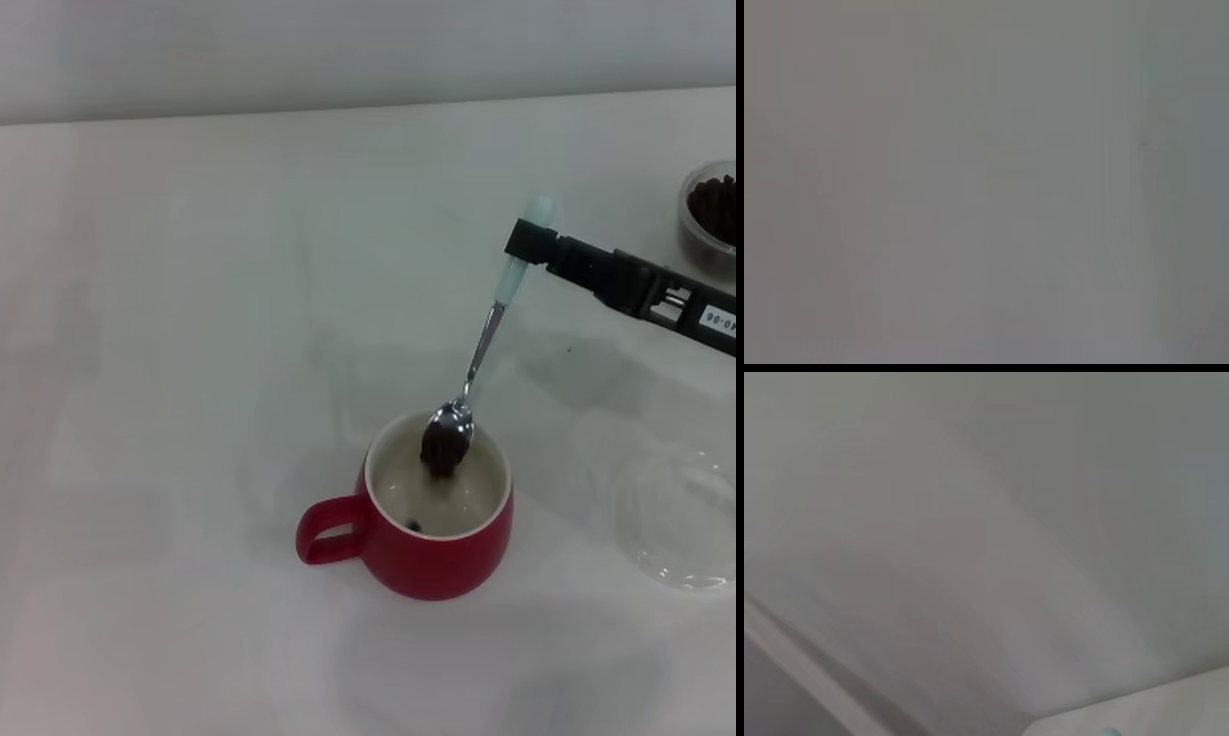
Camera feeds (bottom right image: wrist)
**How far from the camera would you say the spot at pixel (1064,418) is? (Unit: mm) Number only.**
449

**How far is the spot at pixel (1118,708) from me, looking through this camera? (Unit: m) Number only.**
0.638

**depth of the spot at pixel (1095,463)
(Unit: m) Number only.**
0.466

